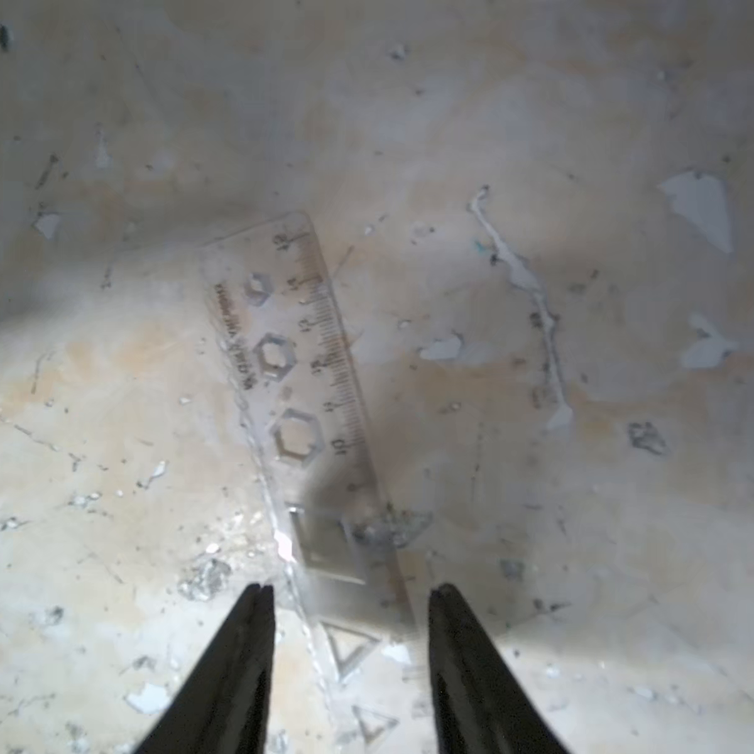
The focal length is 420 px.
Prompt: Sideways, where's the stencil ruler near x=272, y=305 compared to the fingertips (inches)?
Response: left 0.8 inches

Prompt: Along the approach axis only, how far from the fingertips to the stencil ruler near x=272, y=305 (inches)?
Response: approx. 1.7 inches

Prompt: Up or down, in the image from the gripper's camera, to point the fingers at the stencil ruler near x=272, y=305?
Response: up

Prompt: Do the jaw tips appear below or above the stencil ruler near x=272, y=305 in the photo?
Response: below

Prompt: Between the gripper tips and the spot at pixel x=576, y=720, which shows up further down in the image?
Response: the spot at pixel x=576, y=720

